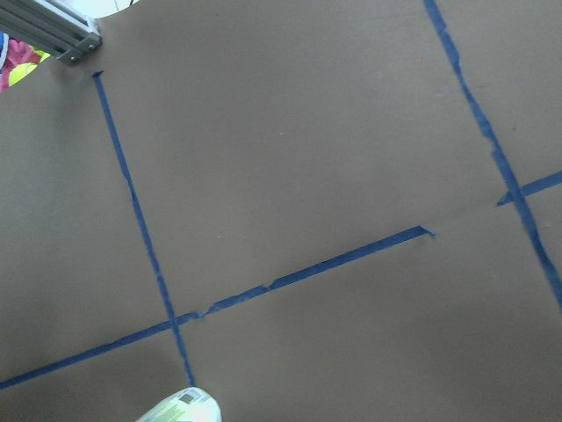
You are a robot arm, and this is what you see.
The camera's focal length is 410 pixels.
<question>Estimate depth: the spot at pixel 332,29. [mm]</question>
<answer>The camera is 443 mm from the spot at pixel 332,29.</answer>
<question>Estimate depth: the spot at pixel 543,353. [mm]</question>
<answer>The camera is 368 mm from the spot at pixel 543,353.</answer>
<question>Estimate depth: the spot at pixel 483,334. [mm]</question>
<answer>The camera is 384 mm from the spot at pixel 483,334.</answer>
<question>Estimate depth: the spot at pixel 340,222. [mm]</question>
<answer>The camera is 432 mm from the spot at pixel 340,222.</answer>
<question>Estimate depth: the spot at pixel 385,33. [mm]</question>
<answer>The camera is 424 mm from the spot at pixel 385,33.</answer>
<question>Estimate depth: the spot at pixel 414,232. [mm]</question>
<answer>The camera is 408 mm from the spot at pixel 414,232.</answer>
